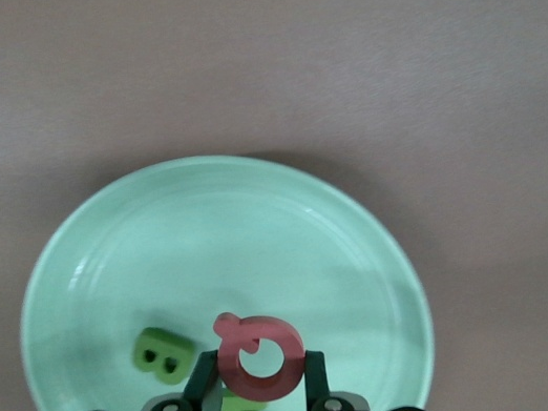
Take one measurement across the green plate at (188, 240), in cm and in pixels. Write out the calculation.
Real size ≈ 18.1 cm
Opposite edges: (26, 296), (419, 282)
Size in the image = sqrt((419 - 26)^2 + (296 - 282)^2) = 393 px
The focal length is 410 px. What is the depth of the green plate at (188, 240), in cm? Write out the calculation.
Depth = focal length * real size / size in the image = 410 * 18.1 / 393 = 18.9 cm
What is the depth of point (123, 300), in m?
0.212
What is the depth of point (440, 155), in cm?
19.4
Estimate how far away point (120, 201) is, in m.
0.186
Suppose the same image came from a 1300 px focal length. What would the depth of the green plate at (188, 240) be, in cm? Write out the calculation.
Depth = focal length * real size / size in the image = 1300 * 18.1 / 393 = 59.9 cm
